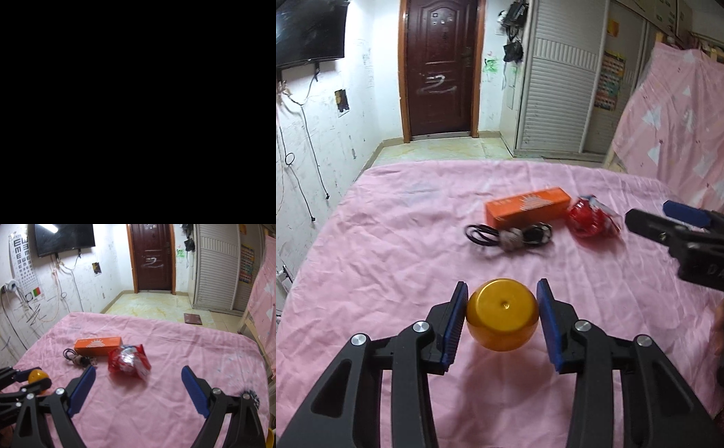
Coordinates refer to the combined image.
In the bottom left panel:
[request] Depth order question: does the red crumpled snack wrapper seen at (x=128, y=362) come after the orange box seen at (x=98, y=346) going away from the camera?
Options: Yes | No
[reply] No
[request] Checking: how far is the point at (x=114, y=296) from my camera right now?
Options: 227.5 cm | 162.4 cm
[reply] 227.5 cm
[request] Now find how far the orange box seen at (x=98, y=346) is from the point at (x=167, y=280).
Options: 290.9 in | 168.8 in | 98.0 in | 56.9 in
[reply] 98.0 in
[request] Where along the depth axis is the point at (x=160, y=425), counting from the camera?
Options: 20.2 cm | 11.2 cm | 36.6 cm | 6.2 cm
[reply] 11.2 cm
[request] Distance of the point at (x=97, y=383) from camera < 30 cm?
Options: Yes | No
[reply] Yes
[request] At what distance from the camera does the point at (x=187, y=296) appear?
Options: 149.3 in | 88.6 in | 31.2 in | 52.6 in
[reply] 88.6 in
